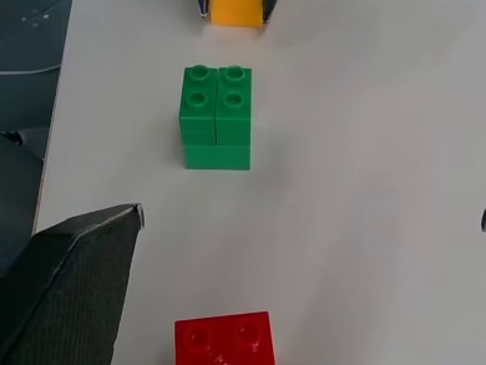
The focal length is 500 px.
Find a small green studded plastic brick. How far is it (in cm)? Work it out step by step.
Pixel: (233, 104)
Opposite edges: (233, 66), (233, 145)
Span in the image = 145 - 66 = 79 px
Real span: about 3.4 cm
Distance from the camera = focal length * real span / span in the image = 500 * 3.4 / 79 = 21.5 cm
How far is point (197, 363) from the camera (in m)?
0.150
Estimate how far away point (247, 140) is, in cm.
21.6
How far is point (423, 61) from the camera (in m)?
0.287
